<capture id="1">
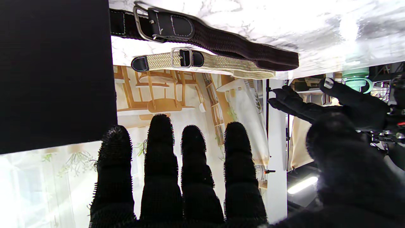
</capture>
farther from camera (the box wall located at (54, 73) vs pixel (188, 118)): pixel (188, 118)
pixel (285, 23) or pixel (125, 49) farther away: pixel (125, 49)
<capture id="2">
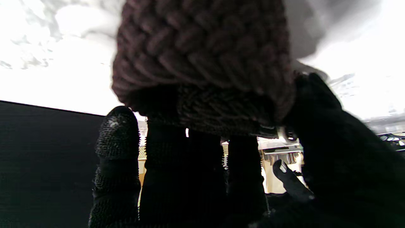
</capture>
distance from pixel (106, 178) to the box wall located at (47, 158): 8cm
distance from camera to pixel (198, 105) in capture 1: 89cm
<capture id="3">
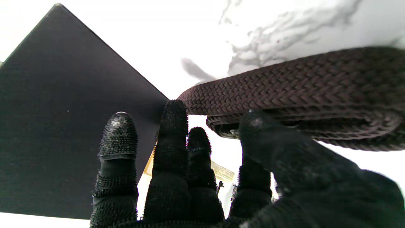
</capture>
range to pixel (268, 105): 10cm
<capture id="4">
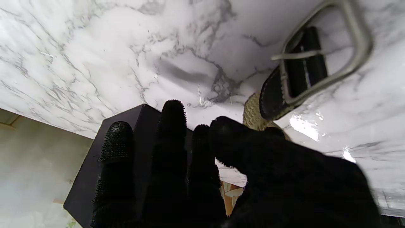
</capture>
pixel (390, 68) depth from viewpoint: 10cm
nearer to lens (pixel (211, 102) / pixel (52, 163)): pixel (211, 102)
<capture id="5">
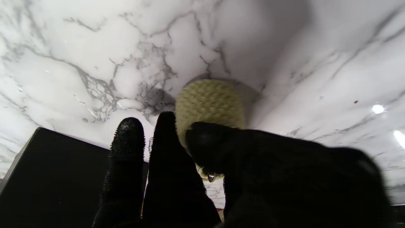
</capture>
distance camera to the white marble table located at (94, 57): 11cm
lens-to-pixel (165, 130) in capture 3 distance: 11cm
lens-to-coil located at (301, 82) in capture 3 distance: 9cm
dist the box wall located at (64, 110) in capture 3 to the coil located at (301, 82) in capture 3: 16cm
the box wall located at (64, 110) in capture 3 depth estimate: 13cm
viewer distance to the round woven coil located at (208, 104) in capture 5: 10cm
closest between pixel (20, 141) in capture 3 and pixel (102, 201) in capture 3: pixel (102, 201) in capture 3
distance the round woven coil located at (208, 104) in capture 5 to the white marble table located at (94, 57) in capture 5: 8cm
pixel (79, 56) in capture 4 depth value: 16cm
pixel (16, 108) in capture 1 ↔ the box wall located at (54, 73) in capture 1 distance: 3cm
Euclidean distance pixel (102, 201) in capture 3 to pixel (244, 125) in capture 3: 8cm
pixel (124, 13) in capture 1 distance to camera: 21cm
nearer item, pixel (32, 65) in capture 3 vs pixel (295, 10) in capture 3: pixel (295, 10) in capture 3
